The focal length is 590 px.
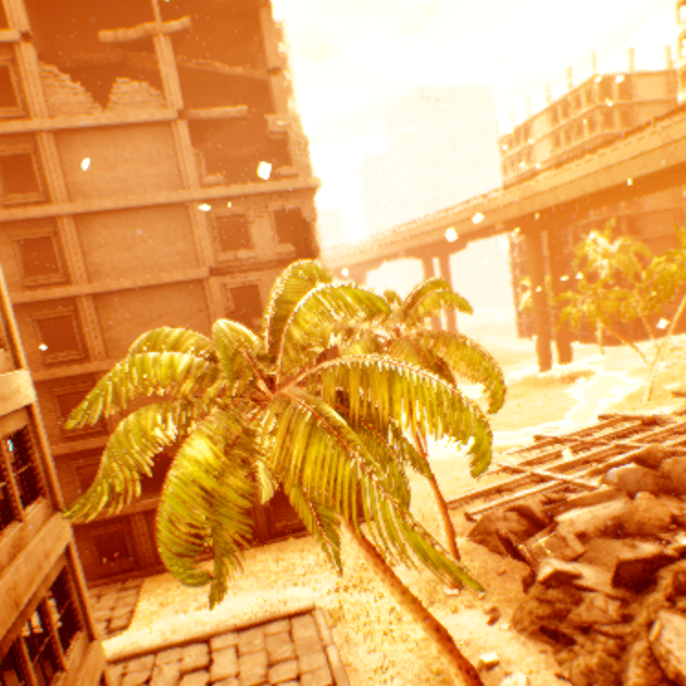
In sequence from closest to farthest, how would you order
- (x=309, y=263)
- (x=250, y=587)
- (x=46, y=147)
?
1. (x=309, y=263)
2. (x=250, y=587)
3. (x=46, y=147)

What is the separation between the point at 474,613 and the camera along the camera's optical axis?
1694 centimetres

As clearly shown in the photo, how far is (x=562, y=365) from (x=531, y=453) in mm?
37615

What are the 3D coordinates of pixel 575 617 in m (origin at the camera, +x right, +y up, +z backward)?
(6.29, -7.46, -14.76)

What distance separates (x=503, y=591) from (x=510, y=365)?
197 feet

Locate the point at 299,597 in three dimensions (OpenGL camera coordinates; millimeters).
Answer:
(-1518, -9194, -20191)

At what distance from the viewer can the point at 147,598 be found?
75.8 feet

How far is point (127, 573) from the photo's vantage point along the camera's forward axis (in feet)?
83.3

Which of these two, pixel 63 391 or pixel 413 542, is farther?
pixel 63 391

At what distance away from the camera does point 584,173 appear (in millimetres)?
51177

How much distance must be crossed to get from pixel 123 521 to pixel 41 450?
14760 mm

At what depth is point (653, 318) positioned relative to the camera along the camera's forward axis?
73025 mm

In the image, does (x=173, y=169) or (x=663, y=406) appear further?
(x=663, y=406)

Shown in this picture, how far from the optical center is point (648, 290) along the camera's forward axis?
145 feet

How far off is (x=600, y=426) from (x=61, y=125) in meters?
32.6

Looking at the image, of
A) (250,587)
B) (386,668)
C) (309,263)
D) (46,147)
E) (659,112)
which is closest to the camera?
(309,263)

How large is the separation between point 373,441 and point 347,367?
5.00ft

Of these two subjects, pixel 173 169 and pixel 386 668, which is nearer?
pixel 386 668

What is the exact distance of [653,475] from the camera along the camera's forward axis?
22970 mm

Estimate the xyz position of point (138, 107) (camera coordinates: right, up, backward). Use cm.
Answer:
(-801, 910, -2511)

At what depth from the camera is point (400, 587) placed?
39.1ft

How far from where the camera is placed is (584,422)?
4726 cm

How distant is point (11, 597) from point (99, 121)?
20.2 meters
